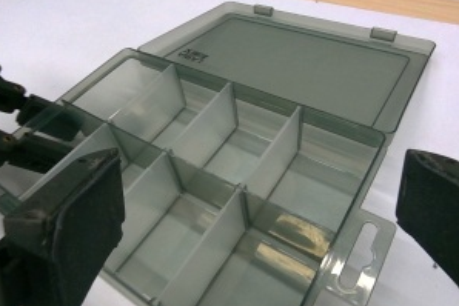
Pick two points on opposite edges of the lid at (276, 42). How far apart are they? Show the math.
Real span ≈ 20.3 cm
Edge pixels: (200, 17), (413, 88)
Apparent span = √((413 − 200)² + (88 − 17)²) = 225 px
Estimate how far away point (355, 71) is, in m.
0.265
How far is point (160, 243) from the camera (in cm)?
18.9
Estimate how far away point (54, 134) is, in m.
0.225
